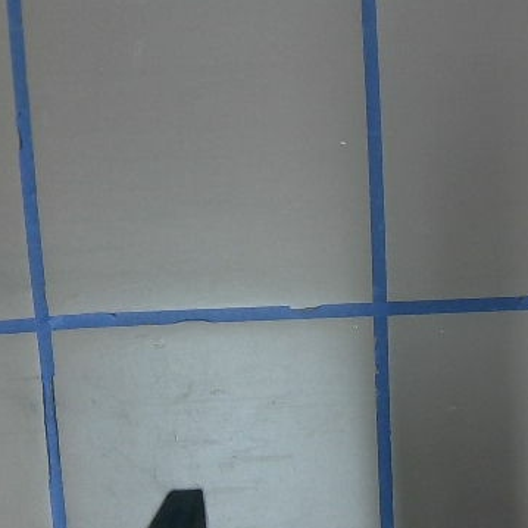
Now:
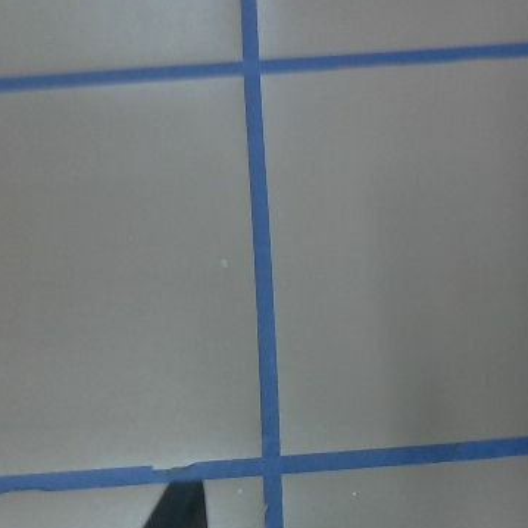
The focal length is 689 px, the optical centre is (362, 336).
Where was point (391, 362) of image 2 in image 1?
[475, 231]
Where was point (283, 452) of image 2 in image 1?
[389, 298]
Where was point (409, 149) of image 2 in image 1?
[501, 45]
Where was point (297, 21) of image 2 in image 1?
out of view
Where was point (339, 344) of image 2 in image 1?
[434, 216]
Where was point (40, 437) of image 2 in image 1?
[202, 281]
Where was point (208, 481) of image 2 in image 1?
[331, 319]
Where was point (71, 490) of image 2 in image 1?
[229, 322]
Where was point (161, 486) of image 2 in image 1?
[296, 321]
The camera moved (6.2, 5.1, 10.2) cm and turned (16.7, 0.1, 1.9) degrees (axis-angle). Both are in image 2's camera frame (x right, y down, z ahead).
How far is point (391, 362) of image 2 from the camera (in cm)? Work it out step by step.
In image 1: (475, 231)
Lens distortion: small
Corrected for the turn = (475, 231) rotated by (-16.7, -0.1, -1.9) degrees = (473, 430)
Parallax in x = 473 - 391 = 82 px
Pixels from centre = 473 - 362 = 111 px
Depth = (focal length * move right - pixels from centre * move ahead) / parallax = (689 * 6.2 - 111 * 10.2) / 82 = (4271.8 - 1132.2) / 82 = 3139.6 / 82 = 38.3 cm
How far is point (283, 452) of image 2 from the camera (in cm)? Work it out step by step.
In image 1: (389, 298)
Lens distortion: small
Corrected for the turn = (389, 298) rotated by (-16.7, -0.1, -1.9) degrees = (391, 501)
Parallax in x = 391 - 283 = 108 px
Pixels from centre = 391 - 362 = 29 px
Depth = (focal length * move right - pixels from centre * move ahead) / parallax = (689 * 6.2 - 29 * 10.2) / 108 = (4271.8 - 295.8) / 108 = 3976 / 108 = 36.8 cm
